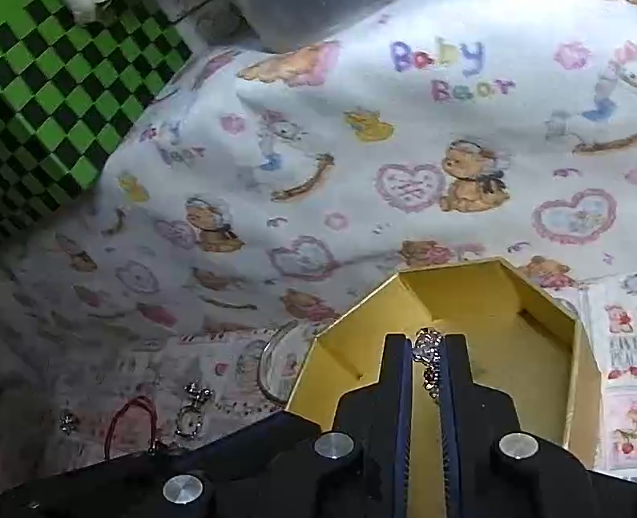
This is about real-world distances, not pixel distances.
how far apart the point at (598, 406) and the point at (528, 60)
12.6 cm
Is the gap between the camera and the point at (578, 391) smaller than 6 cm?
no
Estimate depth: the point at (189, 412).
29.5 cm
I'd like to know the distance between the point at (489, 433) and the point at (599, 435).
10.3 cm
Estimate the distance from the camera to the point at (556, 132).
15.2 cm
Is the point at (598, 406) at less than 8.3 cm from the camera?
no
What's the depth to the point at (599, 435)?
15.0 cm
